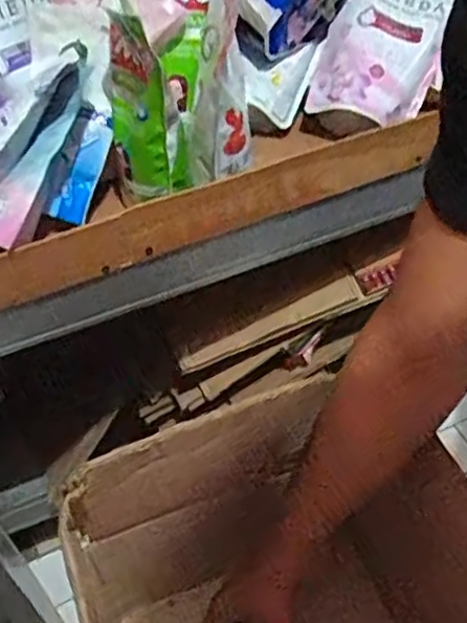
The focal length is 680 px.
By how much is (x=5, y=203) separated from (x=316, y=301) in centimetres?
43.2

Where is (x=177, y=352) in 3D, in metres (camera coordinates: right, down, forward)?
(-0.079, 0.058, 0.958)

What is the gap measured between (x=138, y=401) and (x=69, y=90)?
0.511 metres

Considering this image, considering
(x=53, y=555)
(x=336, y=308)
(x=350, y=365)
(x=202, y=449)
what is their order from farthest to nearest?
(x=53, y=555)
(x=336, y=308)
(x=202, y=449)
(x=350, y=365)

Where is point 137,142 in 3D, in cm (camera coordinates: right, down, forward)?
(-8.5, -14.9, 60.5)

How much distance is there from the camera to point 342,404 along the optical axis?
475mm

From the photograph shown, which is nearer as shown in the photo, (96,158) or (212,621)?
(96,158)

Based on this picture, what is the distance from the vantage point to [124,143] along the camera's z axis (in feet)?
2.019

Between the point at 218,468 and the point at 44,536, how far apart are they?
75.4cm

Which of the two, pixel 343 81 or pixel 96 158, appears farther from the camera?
pixel 343 81

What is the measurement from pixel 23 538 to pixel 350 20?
0.978 meters

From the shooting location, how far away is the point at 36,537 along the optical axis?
3.964ft

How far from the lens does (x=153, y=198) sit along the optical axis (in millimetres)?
630

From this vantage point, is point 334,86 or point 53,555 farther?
point 53,555

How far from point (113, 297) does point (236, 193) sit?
157mm

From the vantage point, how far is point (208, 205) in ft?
2.143

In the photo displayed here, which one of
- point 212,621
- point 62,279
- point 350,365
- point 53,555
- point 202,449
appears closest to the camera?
point 350,365

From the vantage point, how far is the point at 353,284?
883 mm

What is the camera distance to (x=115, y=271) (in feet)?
2.142

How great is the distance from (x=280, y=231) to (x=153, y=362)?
0.323 meters

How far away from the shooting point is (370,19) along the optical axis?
2.394 ft

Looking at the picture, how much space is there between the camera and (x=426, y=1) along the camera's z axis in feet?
2.469

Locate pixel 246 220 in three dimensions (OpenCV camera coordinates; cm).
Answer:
(1.3, -9.0, 68.5)
